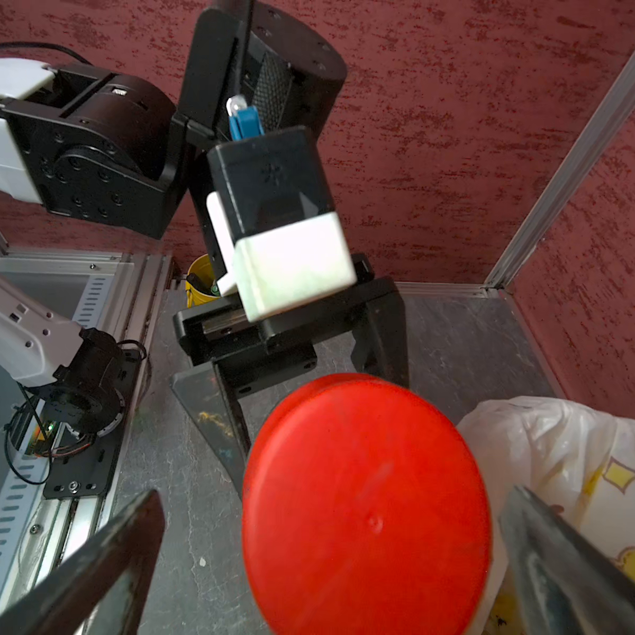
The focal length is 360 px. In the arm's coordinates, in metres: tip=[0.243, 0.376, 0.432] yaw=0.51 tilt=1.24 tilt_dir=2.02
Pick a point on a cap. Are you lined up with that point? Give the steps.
Cap: at (368, 511)
Spot straight below the gripper: (331, 514)
Offset right in the image ≈ 0.007 m
Offset up in the image ≈ -0.004 m
Image right, in the arm's axes = (cos(yaw), sin(yaw)) = (cos(0.51), sin(0.51)) = (0.873, 0.488)
Image up, in the arm's axes = (-sin(yaw), cos(yaw)) = (-0.488, 0.873)
Move = offset right × image right + offset up × image up = 0.007 × (0.873, 0.488) + (-0.004) × (-0.488, 0.873) = (0.008, 0.000) m
Goal = tip + move = (0.243, 0.376) + (0.008, 0.000) = (0.251, 0.376) m
Distance to move = √(0.008² + 0.000²) = 0.008 m
Lined up (within 0.02 m)? 0.008 < 0.02, so yes
